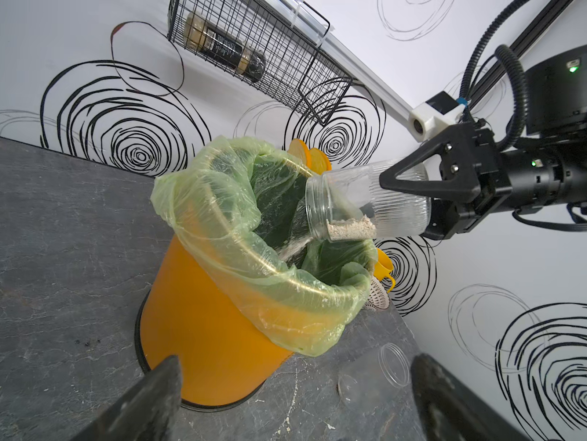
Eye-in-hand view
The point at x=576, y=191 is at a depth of 22.0cm.
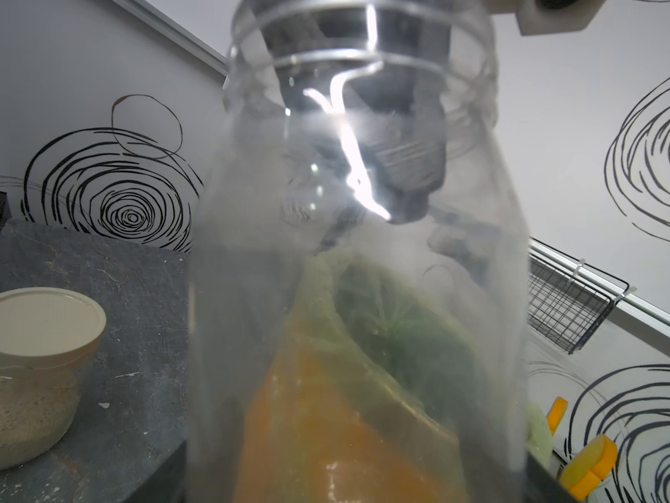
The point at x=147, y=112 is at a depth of 58.0cm.
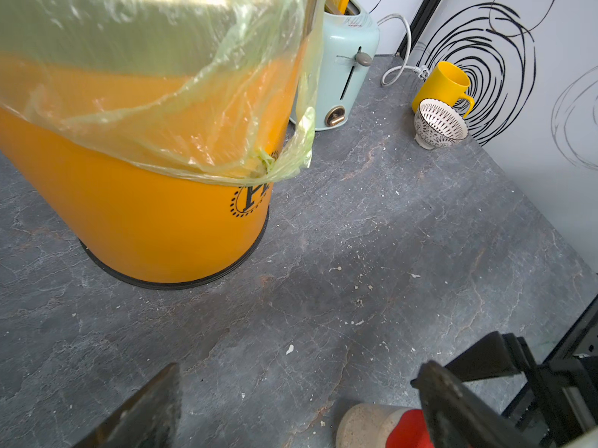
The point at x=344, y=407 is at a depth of 27.8cm.
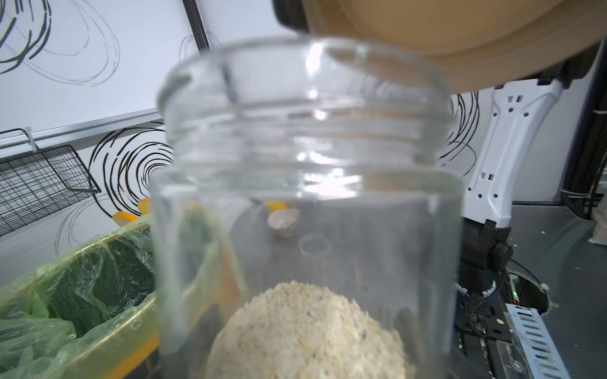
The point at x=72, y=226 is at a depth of 49.7cm.
